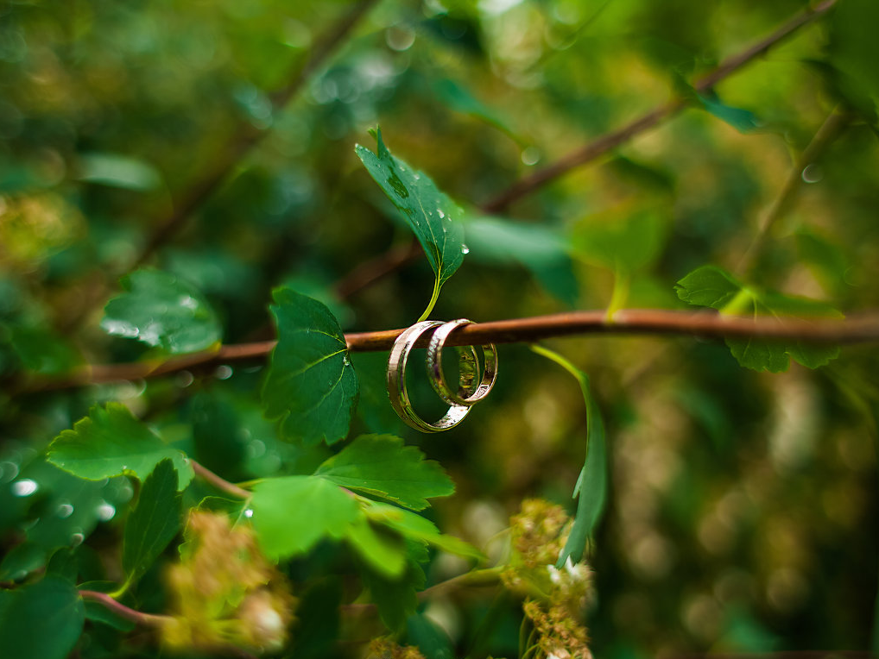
Along the camera's viewing axis, the silver ring @ x=400, y=383 is five inches out.
The green leaf @ x=590, y=467 sits five inches from the camera.
Seen from the camera, the dark green leaf @ x=420, y=209 lies at a depth of six inches.
Looking at the pair of rings and pixel x=536, y=570, the one further back is pixel x=536, y=570.
Straight-line distance, the silver ring @ x=400, y=383 to the green leaf @ x=590, y=467: two inches.
Between the pair of rings @ x=437, y=377 and pixel x=4, y=498, the distance is five inches.
Pixel x=542, y=549 sits six inches from the camera.
